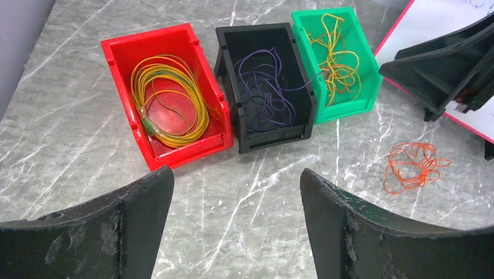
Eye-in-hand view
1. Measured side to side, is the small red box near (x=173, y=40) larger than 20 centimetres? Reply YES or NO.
NO
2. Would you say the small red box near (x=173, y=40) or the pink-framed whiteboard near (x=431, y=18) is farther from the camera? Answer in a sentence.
Of the small red box near (x=173, y=40) and the pink-framed whiteboard near (x=431, y=18), the one with the larger depth is the pink-framed whiteboard.
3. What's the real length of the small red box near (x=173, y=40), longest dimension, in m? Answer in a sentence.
The span of the small red box near (x=173, y=40) along its longest direction is 0.183 metres.
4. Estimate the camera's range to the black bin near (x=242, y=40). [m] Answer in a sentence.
The camera sees the black bin near (x=242, y=40) at a depth of 0.386 metres.
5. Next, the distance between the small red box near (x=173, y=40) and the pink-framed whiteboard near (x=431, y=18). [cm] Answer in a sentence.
From the small red box near (x=173, y=40) to the pink-framed whiteboard near (x=431, y=18) it is 45.8 centimetres.
